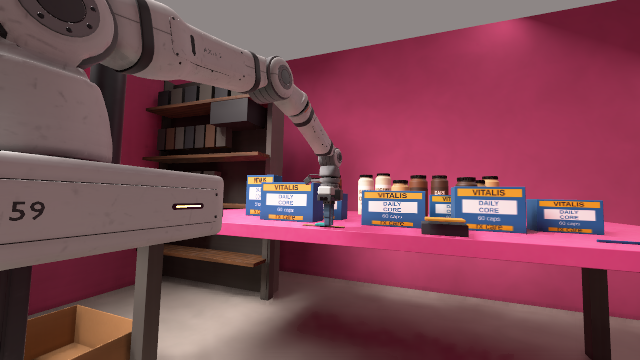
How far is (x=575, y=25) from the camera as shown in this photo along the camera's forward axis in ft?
7.572

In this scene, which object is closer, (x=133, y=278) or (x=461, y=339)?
(x=461, y=339)

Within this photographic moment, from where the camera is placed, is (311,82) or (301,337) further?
(311,82)

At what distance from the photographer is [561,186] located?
2.264 metres

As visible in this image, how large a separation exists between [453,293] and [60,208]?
9.538ft

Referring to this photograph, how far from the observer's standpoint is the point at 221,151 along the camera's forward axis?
8.694ft

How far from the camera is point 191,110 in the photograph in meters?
2.629

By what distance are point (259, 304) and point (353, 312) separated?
76.5 centimetres

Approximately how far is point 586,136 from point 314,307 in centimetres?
268.4

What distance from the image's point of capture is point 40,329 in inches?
55.47

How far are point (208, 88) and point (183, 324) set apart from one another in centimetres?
201.4

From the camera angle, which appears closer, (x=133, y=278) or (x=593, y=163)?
(x=593, y=163)

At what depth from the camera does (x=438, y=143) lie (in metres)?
2.634

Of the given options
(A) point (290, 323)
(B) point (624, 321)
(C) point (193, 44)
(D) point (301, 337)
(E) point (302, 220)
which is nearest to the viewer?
(C) point (193, 44)

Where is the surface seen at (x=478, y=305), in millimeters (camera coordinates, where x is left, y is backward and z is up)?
(-1352, -2254, -1071)

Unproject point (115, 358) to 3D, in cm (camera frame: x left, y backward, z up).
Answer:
(93.4, -120.7, -81.5)

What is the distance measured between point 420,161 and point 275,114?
1.508 meters

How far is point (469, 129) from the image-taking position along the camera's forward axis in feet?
8.348

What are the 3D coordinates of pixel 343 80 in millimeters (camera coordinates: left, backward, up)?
(-270, -3040, 1144)

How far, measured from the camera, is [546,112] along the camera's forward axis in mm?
2338

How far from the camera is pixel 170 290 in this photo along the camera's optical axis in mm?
2434

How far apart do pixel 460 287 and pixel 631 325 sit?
111.5 centimetres

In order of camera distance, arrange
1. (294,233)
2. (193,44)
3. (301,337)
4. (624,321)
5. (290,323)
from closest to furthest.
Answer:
(193,44)
(294,233)
(301,337)
(290,323)
(624,321)
